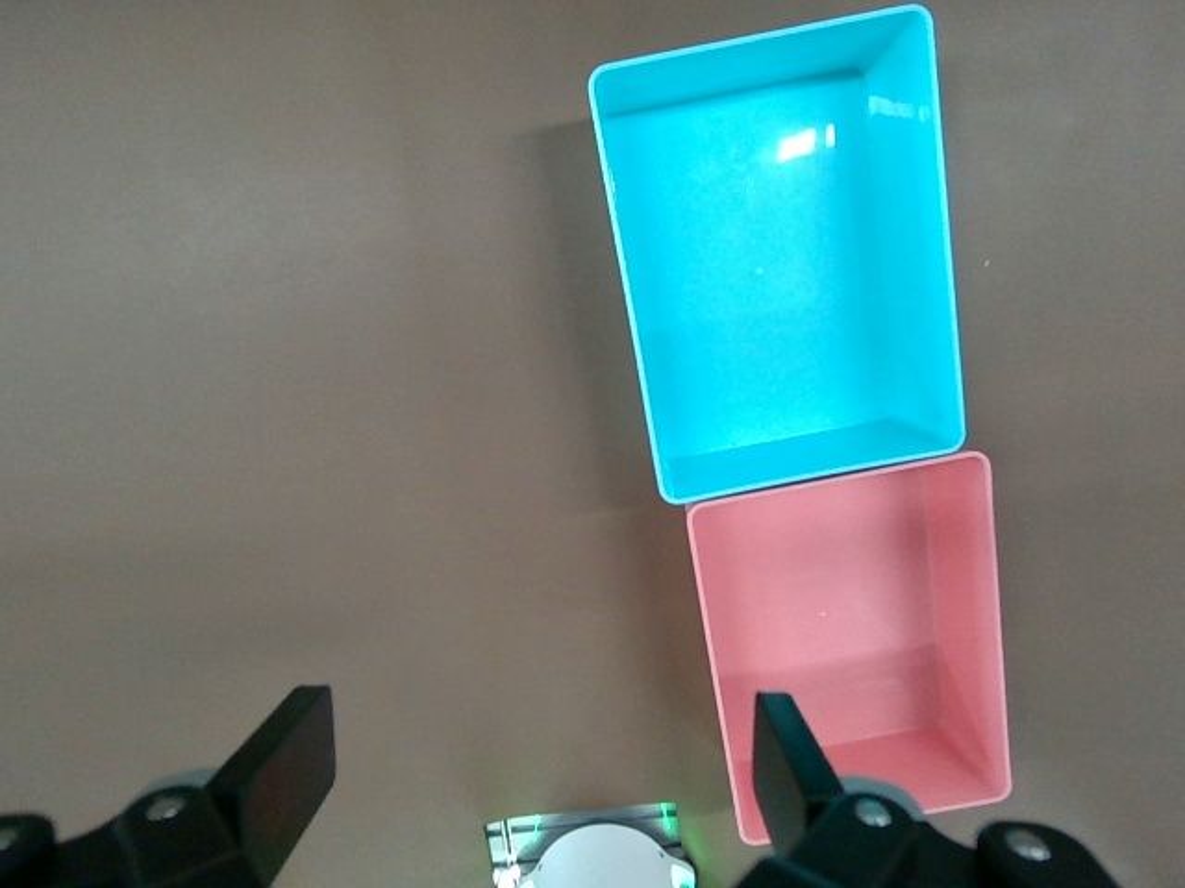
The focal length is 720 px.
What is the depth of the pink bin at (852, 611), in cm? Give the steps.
Physical size ≈ 25.8 cm
Opposite edges: (711, 674), (999, 625)
Size in the image = √((999 − 711)² + (674 − 625)²) = 292 px
Distance from the camera = focal length × physical size / size in the image = 720 × 25.8 / 292 = 63.6 cm
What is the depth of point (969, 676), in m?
0.650
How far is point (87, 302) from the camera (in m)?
0.613
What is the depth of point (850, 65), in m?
0.571
